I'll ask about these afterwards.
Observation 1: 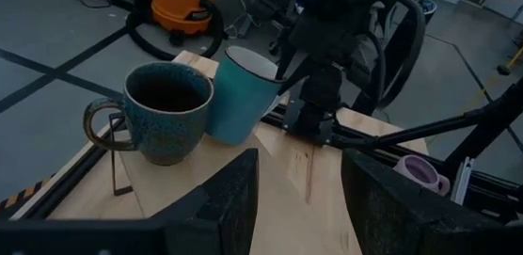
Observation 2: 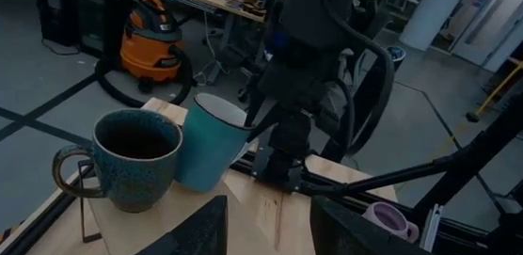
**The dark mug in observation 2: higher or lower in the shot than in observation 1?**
lower

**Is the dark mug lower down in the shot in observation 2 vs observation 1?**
yes

